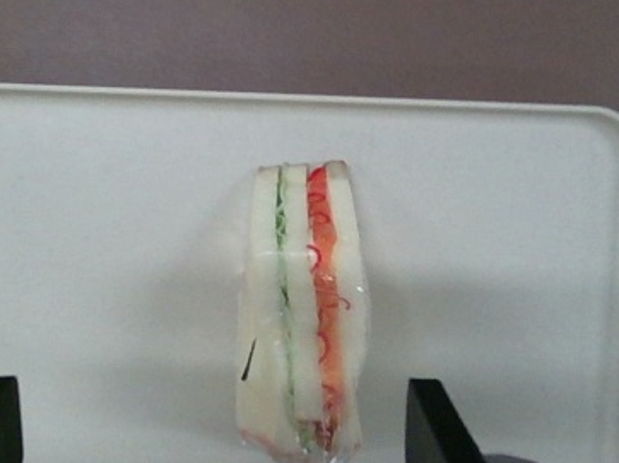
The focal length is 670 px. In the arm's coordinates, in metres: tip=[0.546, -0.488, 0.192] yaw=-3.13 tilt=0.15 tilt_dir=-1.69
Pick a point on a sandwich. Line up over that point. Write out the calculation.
Sandwich: pixel (305, 315)
Where the gripper would land: (236, 270)
Offset right in the picture: about 0.032 m
Offset up in the picture: about -0.012 m
Picture right, in the arm's axes = (cos(yaw), sin(yaw)) = (cos(-3.13), sin(-3.13)) = (-1.000, -0.012)
Picture up, in the arm's axes = (-sin(yaw), cos(yaw)) = (0.012, -1.000)
Move = offset right * picture right + offset up * picture up = 0.032 * (-1.000, -0.012) + (-0.012) * (0.012, -1.000) = (-0.032, 0.012) m
New position = tip + move = (0.546, -0.488) + (-0.032, 0.012) = (0.514, -0.476) m
Distance to move = sqrt((-0.032)^2 + 0.012^2) = 0.034 m
Lined up before moving (within 0.02 m)? 0.034 >= 0.02, so no
